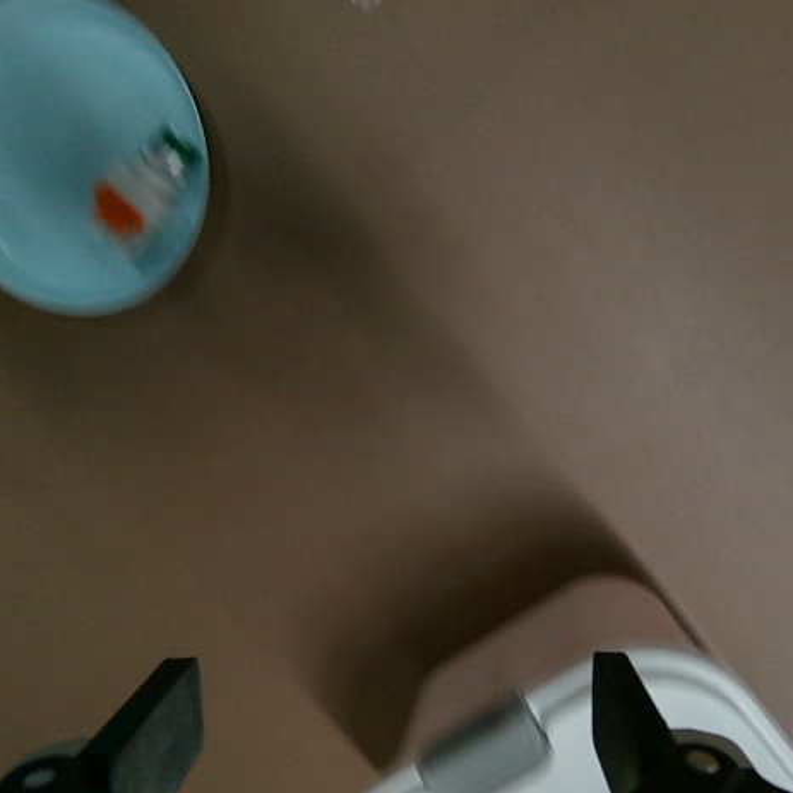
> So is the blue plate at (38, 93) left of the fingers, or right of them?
Left!
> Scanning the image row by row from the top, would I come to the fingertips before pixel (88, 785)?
Yes.
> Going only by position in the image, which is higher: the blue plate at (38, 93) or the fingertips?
In the image, the blue plate at (38, 93) appears higher than the fingertips.
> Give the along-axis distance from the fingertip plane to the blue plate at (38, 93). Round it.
Roughly 27 centimetres ahead of the tips.
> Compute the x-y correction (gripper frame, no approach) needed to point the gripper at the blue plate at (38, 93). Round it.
It's 24 centimetres to the left and 24 centimetres up in the gripper's frame.
